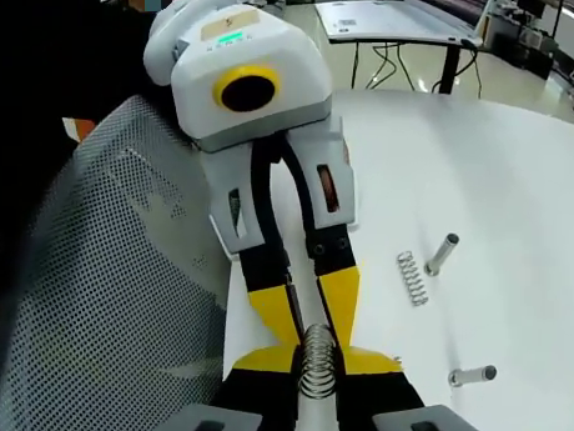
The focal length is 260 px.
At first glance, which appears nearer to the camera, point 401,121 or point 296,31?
point 296,31

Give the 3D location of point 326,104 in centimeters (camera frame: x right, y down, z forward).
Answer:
(1.9, -5.7, 12.5)

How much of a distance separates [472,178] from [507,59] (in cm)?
498.2

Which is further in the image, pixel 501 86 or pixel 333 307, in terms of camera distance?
pixel 501 86

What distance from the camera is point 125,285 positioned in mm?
177

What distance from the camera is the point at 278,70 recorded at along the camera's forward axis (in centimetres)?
9.6

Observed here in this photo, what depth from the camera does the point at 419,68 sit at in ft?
6.912

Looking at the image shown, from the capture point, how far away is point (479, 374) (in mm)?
120

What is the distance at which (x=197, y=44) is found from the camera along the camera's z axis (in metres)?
0.089

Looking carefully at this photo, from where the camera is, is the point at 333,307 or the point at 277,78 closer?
the point at 277,78

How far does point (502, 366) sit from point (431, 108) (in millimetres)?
428

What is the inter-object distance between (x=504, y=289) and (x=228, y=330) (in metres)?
0.282

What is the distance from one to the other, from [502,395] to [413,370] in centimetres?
10.2

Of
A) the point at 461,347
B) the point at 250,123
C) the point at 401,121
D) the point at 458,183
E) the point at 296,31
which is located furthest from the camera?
the point at 401,121

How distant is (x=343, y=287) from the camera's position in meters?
0.128

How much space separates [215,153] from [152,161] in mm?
112

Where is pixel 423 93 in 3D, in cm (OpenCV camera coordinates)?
(26.8, -25.4, 44.2)

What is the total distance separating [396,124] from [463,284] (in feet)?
0.887

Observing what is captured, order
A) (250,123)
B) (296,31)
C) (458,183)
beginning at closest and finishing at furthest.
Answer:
(296,31) < (250,123) < (458,183)

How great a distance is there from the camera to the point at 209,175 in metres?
0.147

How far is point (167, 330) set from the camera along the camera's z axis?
0.652ft

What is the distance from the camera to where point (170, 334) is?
0.200m

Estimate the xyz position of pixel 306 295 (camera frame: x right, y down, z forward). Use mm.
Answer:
(17, 73, 233)
